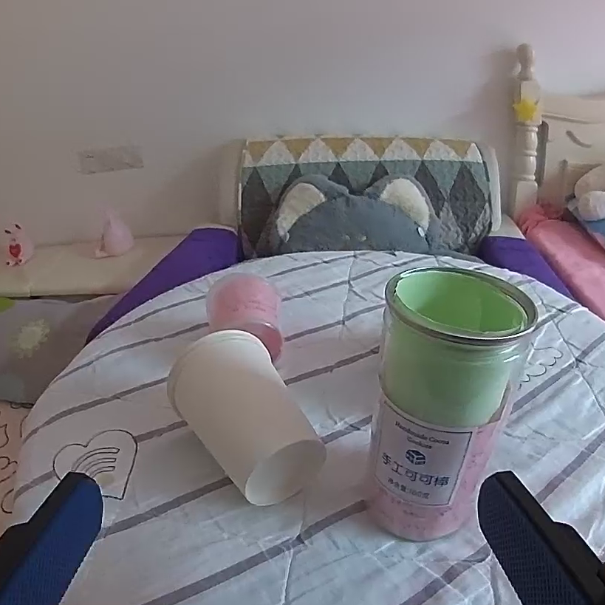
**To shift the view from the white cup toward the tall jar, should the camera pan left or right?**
right

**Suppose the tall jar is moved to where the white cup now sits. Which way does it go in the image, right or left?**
left

